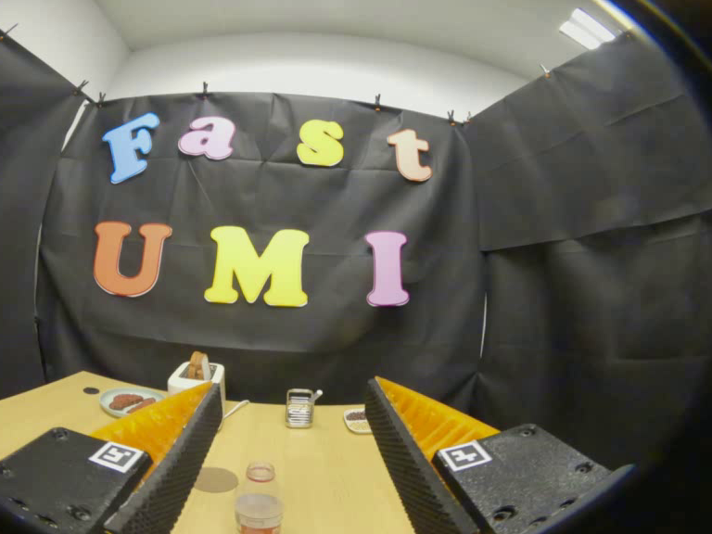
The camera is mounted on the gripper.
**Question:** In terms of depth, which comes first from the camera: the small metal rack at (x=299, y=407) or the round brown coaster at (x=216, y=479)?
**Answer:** The round brown coaster is nearer.

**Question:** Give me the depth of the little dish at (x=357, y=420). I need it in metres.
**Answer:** 0.715 metres or so.

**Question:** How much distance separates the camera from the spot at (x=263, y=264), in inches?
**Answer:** The spot at (x=263, y=264) sits about 39.1 inches away.

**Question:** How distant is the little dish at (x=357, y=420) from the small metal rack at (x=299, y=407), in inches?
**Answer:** About 6.4 inches.

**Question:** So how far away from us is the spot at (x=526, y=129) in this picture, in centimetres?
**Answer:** Roughly 100.3 centimetres from the viewpoint.

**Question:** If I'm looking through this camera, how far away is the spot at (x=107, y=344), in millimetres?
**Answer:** Maybe 782 millimetres.

